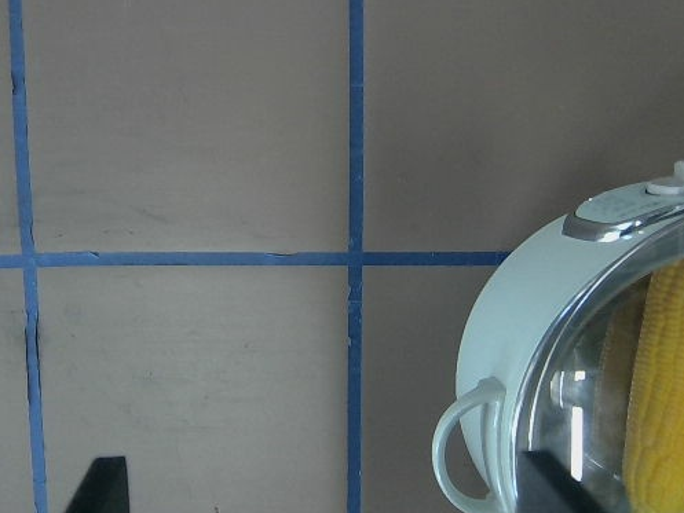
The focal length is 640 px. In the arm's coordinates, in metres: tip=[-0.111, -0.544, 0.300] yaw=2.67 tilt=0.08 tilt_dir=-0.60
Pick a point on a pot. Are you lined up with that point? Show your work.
Pot: pixel (511, 319)
Where the gripper would land: (320, 281)
Error right in the picture: about 0.107 m
Error up in the picture: about -0.007 m
Picture right, in the arm's axes = (cos(yaw), sin(yaw)) = (cos(2.67), sin(2.67)) = (-0.891, 0.454)
Picture up, in the arm's axes = (-sin(yaw), cos(yaw)) = (-0.454, -0.891)
Move = error right * picture right + error up * picture up = 0.107 * (-0.891, 0.454) + (-0.007) * (-0.454, -0.891) = (-0.092, 0.055) m
New position = tip + move = (-0.111, -0.544) + (-0.092, 0.055) = (-0.203, -0.489) m
Distance to move = sqrt((-0.092)^2 + 0.055^2) = 0.107 m
Lined up (within 0.02 m)? 0.107 >= 0.02, so no
